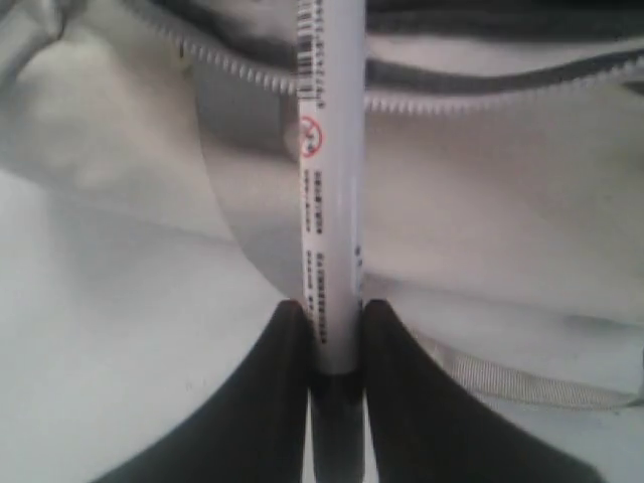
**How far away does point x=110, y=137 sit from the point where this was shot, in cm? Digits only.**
22.8

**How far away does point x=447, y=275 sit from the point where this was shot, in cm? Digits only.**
22.5

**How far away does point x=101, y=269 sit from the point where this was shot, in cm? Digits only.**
26.3

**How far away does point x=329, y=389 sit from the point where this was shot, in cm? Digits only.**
11.3

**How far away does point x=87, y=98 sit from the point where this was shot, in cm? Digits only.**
22.9

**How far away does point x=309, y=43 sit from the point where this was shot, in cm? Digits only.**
10.4

